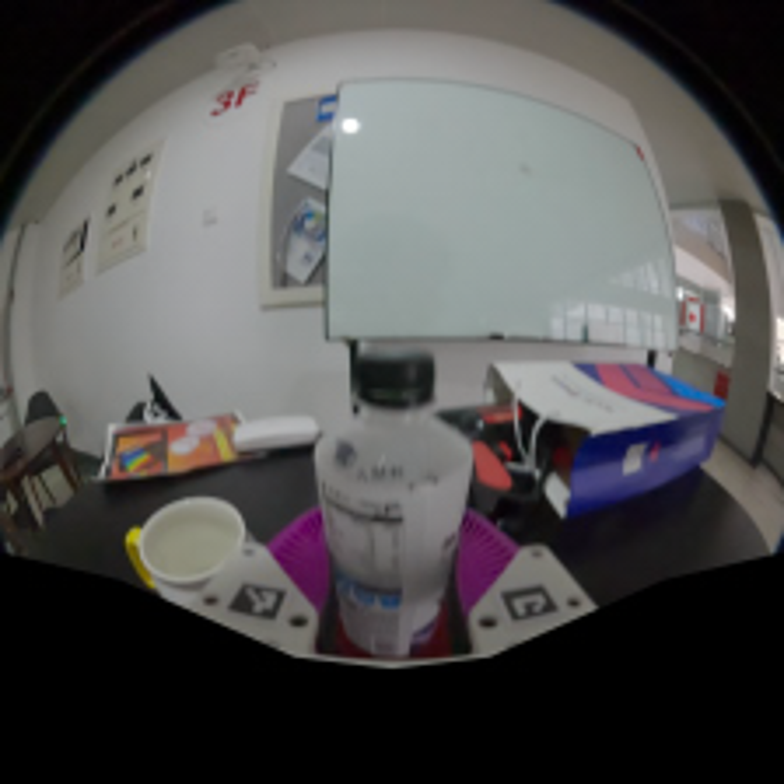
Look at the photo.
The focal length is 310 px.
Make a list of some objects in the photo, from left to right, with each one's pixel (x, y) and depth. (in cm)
1. orange magazine: [134, 449], 37.8 cm
2. white mug: [180, 547], 15.2 cm
3. white eraser: [250, 435], 40.6 cm
4. bulletin board: [267, 274], 107.8 cm
5. glass whiteboard: [456, 211], 66.9 cm
6. blue and white box: [635, 428], 25.3 cm

